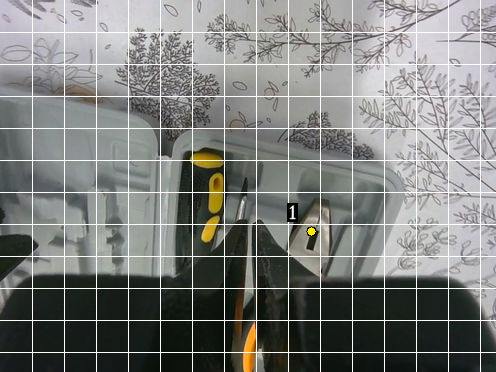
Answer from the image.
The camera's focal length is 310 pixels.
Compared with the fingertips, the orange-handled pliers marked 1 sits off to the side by 3.4 centimetres to the right.
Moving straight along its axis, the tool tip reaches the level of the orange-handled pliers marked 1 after 0.7 centimetres.
